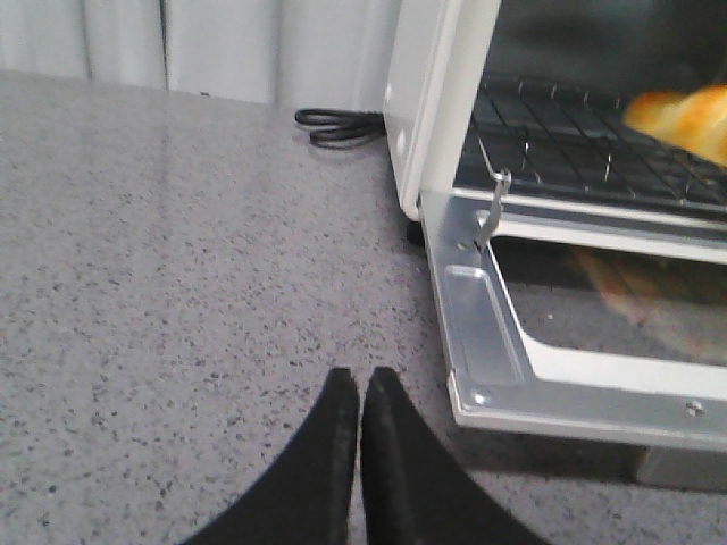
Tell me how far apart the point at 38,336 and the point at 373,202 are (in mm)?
221

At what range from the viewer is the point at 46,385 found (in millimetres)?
211

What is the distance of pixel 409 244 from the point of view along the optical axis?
0.342 m

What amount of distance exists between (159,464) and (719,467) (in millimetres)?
190

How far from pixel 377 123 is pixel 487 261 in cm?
29.3

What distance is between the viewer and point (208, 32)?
53.5cm

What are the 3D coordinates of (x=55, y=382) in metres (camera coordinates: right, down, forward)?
(-0.116, 0.050, 0.213)

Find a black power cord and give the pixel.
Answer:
(339, 124)

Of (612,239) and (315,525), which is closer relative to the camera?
(315,525)

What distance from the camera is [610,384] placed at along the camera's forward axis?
0.195 metres

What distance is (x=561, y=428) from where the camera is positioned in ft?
0.574

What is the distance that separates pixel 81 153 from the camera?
15.74 inches

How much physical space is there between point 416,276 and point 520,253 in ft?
0.250

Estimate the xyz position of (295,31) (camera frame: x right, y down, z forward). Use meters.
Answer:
(-0.066, -0.212, 0.545)

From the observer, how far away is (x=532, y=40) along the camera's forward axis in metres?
0.467

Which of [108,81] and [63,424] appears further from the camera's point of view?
[108,81]

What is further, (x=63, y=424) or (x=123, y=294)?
(x=123, y=294)

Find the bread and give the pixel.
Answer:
(682,115)

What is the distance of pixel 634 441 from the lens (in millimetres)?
177
